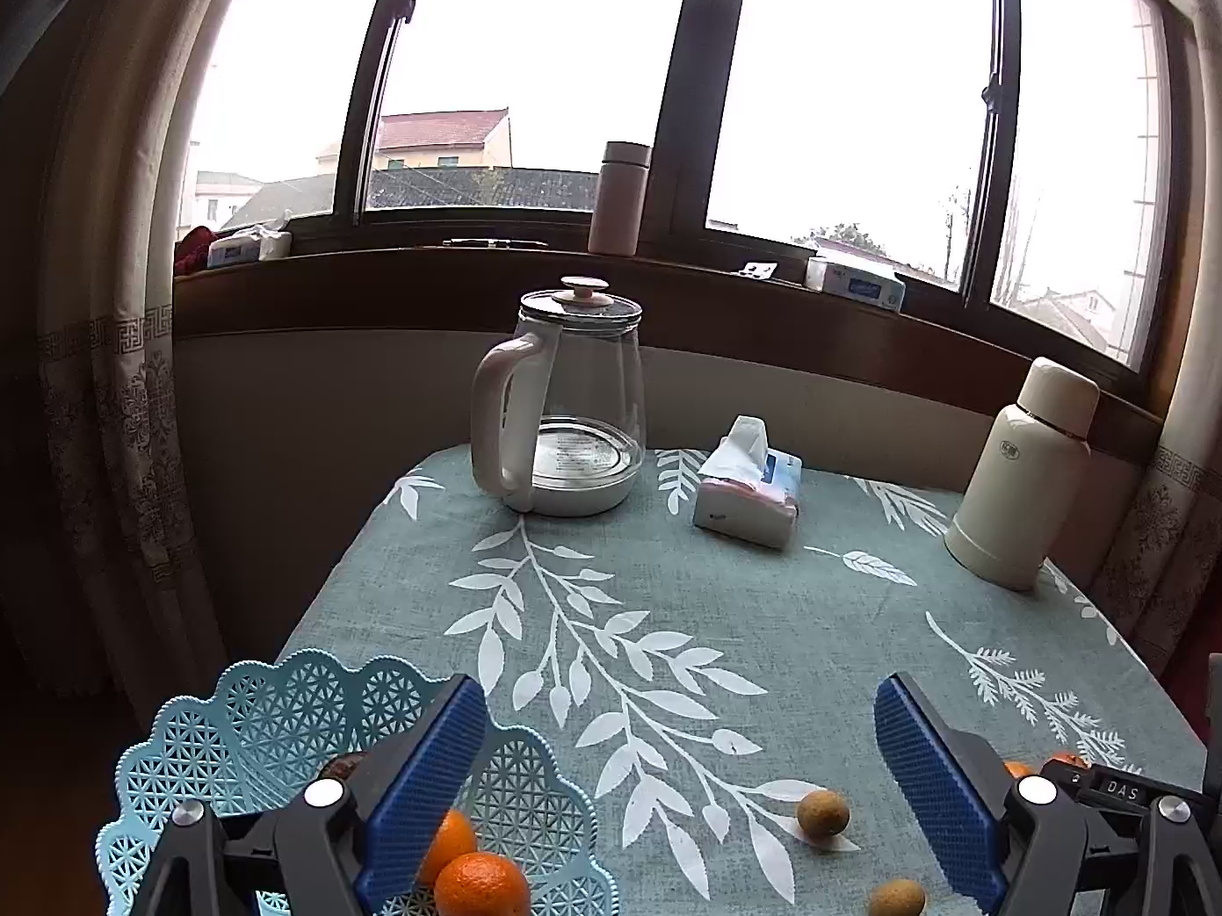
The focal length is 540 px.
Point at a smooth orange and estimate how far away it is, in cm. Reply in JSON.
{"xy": [479, 893], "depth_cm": 16.0}
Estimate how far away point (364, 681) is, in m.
0.229
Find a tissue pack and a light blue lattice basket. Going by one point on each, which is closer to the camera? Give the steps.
Tissue pack: pixel (748, 496), depth ≈ 48.7 cm
Light blue lattice basket: pixel (240, 750), depth ≈ 18.0 cm
Comparison: 18.0 < 48.7
Closer: light blue lattice basket
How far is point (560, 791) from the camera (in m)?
0.210
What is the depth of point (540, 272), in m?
0.625
